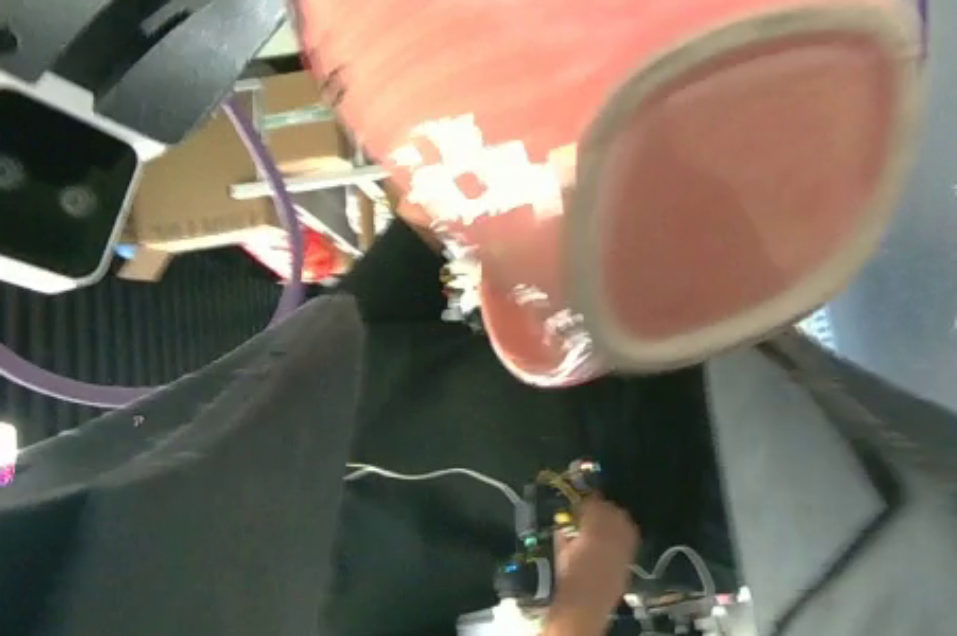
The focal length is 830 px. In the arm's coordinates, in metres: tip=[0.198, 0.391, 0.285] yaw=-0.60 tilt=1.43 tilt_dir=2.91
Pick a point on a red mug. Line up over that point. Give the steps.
Red mug: pixel (599, 51)
Going straight down, the gripper lands: right of the image
Error right in the image ≈ -0.008 m
Error up in the image ≈ 0.077 m
Image right, in the arm's axes = (cos(yaw), sin(yaw)) = (cos(-0.60), sin(-0.60)) = (0.825, -0.565)
Image up, in the arm's axes = (-sin(yaw), cos(yaw)) = (0.565, 0.825)
Move = error right · image right + error up · image up = -0.008 · (0.825, -0.565) + 0.077 · (0.565, 0.825) = (0.037, 0.068) m
Target = tip + move = (0.198, 0.391) + (0.037, 0.068) = (0.235, 0.459) m
Distance to move = √(0.037² + 0.068²) = 0.077 m
Lined up before the move (within 0.02 m)? 0.077 ≥ 0.02, so no
